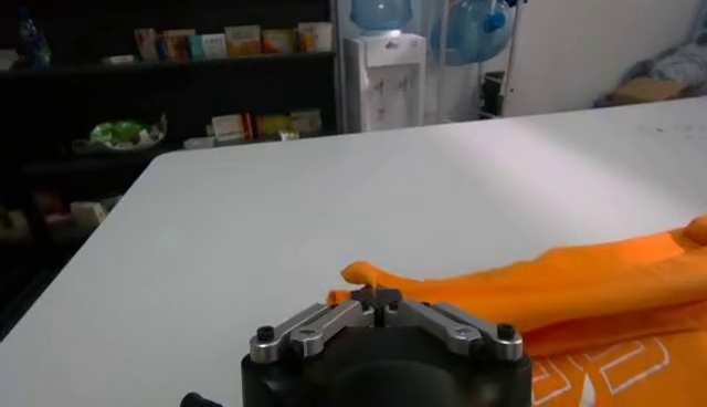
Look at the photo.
- Please tell me the depth of the surface at (678,94) as seen from the camera.
- 194.7 centimetres, roughly.
- From the surface at (678,94), how far is the surface at (286,273)?
- That's roughly 251.9 centimetres.
- How far from the camera would you say the surface at (286,273) is?
- Estimated at 33.2 centimetres.
- Determine whether the surface at (147,17) is located at a distance greater than 360 centimetres from the camera.
- no
- Is the surface at (189,163) less than 100 centimetres away from where the picture was taken?
- yes
- The surface at (219,117): less than 140 centimetres from camera?
- no
- For this image, determine the depth of the surface at (211,197).
- I'd estimate 47.4 centimetres.
- Using depth, how far is the surface at (147,17) from the surface at (219,117)?
- Around 50.3 centimetres, point to point.
